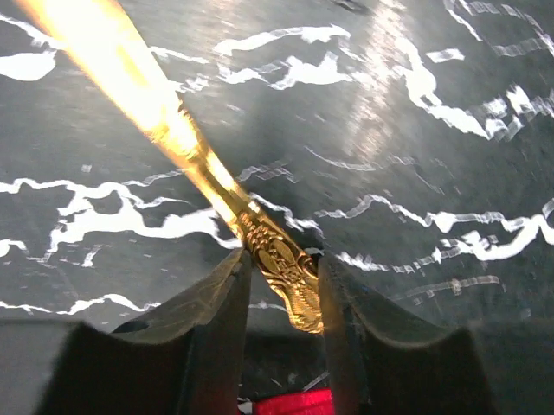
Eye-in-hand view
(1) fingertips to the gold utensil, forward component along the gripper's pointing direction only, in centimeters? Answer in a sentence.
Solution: I'd say 3.8 centimetres.
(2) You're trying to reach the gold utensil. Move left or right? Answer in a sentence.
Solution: Pretty sure it's left.
